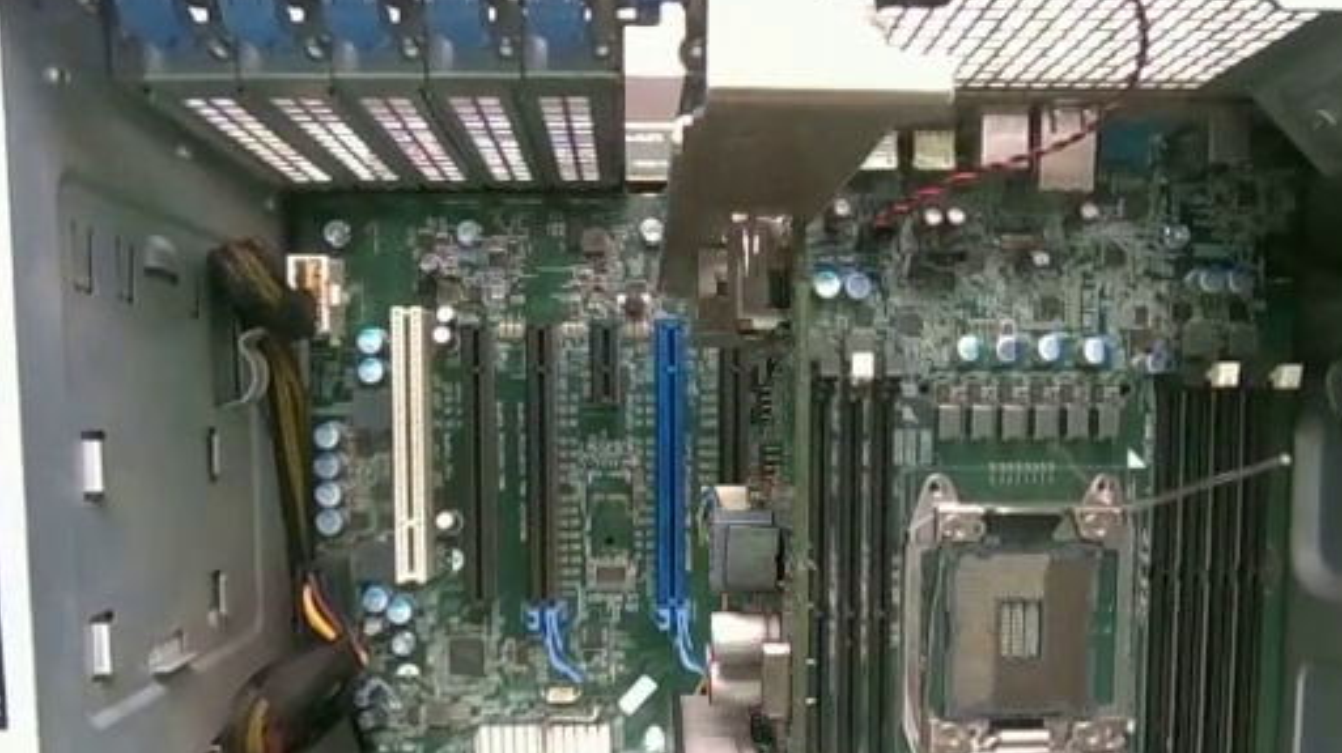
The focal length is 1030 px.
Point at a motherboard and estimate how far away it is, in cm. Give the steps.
Position in the image: (1013, 393)
Edges: (318, 487), (1280, 538)
Size in the image = √((1280 - 318)² + (538 - 487)²) = 963 px
True size ≈ 31.5 cm
Depth = focal length · true size / size in the image = 1030 · 31.5 / 963 = 33.7 cm
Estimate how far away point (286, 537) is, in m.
0.326
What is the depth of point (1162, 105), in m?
0.303
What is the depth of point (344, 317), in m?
0.327
